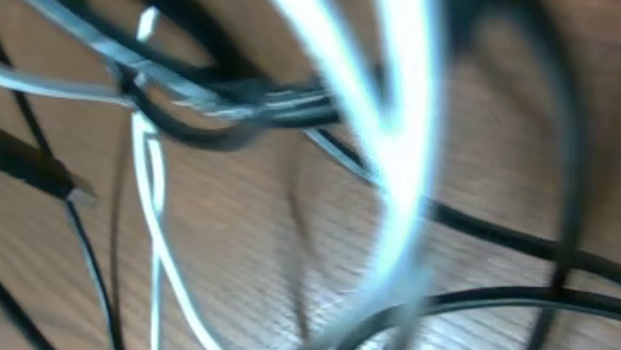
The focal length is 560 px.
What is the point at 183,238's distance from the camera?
0.768 feet

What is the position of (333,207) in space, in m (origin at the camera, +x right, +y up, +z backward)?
(0.008, -0.012, -0.206)

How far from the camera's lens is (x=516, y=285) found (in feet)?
0.58

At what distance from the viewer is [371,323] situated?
19.6 centimetres

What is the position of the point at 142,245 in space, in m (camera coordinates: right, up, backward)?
(-0.076, -0.032, -0.244)

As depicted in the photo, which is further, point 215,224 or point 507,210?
point 215,224

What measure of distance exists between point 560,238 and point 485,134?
40 millimetres

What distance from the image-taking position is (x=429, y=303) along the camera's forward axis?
0.19 m

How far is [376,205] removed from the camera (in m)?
0.20

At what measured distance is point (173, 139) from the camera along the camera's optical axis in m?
0.24

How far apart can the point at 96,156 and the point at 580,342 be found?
213 mm

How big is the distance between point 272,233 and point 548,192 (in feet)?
0.32

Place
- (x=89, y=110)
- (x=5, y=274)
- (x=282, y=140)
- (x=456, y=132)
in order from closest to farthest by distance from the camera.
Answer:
(x=456, y=132), (x=282, y=140), (x=89, y=110), (x=5, y=274)

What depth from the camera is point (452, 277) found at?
0.19 meters

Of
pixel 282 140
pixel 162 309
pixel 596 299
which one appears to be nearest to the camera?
pixel 596 299

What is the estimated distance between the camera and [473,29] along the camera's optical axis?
189mm

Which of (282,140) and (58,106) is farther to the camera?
(58,106)

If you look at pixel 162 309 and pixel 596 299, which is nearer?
pixel 596 299

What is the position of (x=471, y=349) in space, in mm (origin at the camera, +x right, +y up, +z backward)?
(52, -57, -181)

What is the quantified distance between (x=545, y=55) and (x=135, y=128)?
0.552ft

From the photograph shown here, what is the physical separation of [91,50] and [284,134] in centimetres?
11.6

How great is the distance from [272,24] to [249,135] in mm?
44

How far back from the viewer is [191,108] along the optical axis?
0.24 meters
